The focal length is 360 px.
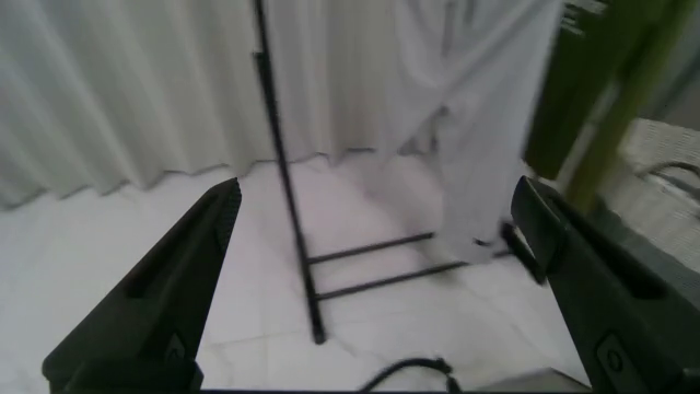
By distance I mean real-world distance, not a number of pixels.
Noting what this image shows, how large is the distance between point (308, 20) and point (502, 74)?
0.81m

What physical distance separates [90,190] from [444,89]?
60.95 inches

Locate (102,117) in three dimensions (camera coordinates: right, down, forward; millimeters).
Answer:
(-894, -293, 1272)

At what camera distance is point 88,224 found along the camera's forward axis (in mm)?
1386

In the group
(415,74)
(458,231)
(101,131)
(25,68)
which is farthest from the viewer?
(101,131)

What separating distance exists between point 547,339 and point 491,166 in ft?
1.97

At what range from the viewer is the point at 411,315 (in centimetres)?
107.7

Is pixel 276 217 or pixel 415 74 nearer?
pixel 415 74

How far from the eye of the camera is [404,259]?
48.09 inches

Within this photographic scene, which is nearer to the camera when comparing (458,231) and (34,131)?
(458,231)

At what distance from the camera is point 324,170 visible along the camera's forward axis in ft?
5.24

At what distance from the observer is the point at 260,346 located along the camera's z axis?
1020 millimetres

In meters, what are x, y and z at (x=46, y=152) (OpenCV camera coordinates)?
(-1.163, -0.175, 1.345)

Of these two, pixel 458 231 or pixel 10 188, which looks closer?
pixel 458 231

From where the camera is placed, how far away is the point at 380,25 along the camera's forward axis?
1.25m

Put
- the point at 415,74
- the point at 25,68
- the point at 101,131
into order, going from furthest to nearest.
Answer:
the point at 101,131, the point at 25,68, the point at 415,74

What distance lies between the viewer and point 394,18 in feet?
2.49

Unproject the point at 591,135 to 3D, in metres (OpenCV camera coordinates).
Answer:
(0.512, -0.133, 0.738)

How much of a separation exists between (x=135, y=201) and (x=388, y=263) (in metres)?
1.08

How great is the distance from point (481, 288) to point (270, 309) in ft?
2.22

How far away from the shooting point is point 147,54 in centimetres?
119.4

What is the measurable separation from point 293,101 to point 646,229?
1206 millimetres

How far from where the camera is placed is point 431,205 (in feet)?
4.62
